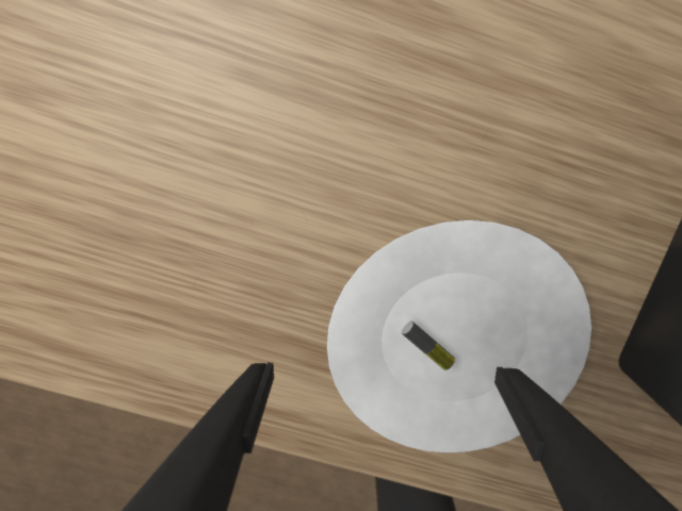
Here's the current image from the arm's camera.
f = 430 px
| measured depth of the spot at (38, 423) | 1.405 meters. |
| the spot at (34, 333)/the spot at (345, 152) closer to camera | The spot at (345, 152). |
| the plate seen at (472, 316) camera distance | 0.356 meters. |
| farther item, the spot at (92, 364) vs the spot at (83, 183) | The spot at (92, 364). |
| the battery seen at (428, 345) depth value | 0.350 meters. |
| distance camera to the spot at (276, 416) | 0.396 meters. |
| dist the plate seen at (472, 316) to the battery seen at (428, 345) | 0.045 meters. |
